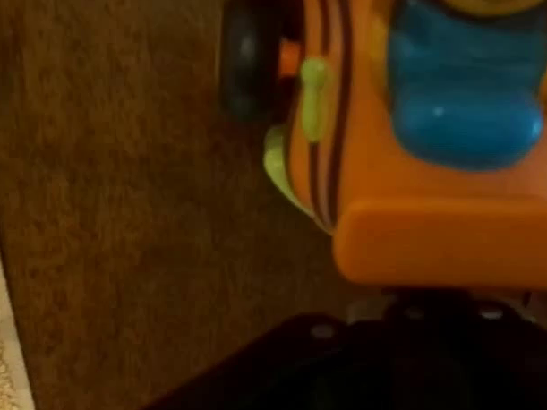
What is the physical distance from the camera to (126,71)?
0.536 ft

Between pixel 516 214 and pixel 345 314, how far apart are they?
0.302 ft

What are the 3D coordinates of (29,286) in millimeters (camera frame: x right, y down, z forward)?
(-69, 23, 190)

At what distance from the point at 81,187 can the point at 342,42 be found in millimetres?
97

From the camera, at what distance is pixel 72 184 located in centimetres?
17.6

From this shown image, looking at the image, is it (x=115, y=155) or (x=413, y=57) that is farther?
(x=115, y=155)

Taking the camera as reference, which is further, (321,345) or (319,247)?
(319,247)

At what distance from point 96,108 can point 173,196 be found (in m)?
0.030

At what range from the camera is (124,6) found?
15.7cm

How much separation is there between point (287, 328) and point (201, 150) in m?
0.067

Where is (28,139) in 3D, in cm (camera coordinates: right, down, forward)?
(-6.2, -1.7, 17.0)

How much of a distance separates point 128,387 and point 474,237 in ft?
0.433

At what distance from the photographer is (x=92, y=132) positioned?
170 millimetres

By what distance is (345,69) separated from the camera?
0.107m

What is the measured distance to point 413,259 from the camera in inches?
4.55

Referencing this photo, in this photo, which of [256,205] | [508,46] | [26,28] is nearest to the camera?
[508,46]

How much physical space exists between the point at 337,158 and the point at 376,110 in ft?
0.040

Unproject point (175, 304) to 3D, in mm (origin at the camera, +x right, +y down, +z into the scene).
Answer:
(-28, 29, 192)

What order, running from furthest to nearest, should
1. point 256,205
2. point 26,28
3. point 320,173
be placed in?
point 256,205 > point 26,28 > point 320,173

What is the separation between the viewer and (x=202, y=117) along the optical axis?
0.553 ft

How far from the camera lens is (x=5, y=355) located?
0.197 meters

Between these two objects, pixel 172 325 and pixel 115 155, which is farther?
pixel 172 325

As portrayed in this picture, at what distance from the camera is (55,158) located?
0.173 metres
